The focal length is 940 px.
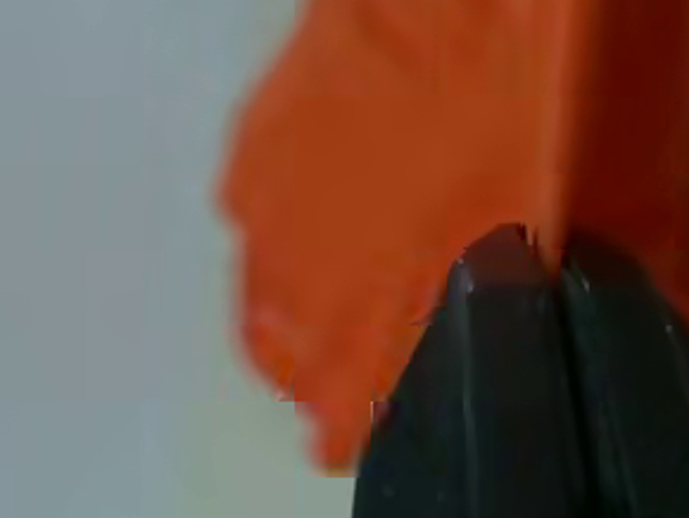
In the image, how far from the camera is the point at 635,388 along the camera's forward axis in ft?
0.223

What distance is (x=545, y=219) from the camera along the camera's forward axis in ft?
0.298

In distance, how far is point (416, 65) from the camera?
0.673ft

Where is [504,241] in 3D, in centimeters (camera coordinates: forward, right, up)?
(9.0, 1.6, 0.2)

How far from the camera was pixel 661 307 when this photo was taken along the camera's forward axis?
7.5cm

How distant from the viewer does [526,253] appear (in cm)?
8.7

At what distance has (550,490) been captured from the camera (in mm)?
62

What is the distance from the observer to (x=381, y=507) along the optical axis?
0.065 metres

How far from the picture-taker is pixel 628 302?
7.6 centimetres

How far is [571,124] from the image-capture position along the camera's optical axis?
0.308 feet
